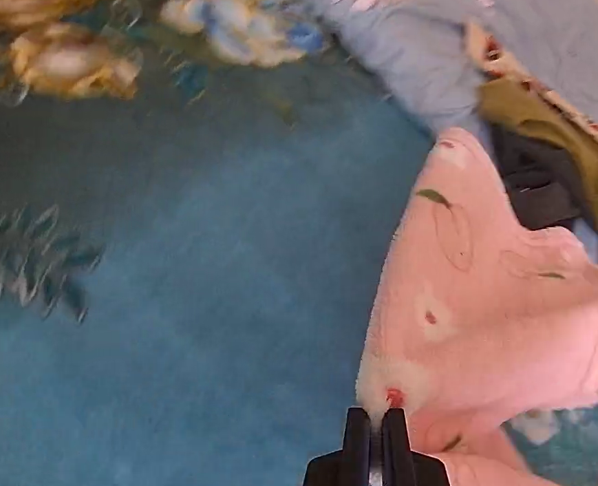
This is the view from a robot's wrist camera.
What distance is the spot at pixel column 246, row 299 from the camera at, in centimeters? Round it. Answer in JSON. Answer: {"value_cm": 26}
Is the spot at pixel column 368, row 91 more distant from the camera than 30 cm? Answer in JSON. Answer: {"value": true}
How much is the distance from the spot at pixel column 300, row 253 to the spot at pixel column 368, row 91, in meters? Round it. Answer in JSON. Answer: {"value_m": 0.24}
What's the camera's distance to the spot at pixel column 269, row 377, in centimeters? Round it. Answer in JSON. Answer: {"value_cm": 24}
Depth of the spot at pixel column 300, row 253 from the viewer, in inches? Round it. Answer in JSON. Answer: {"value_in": 12}
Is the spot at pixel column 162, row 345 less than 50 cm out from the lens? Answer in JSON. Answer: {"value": true}
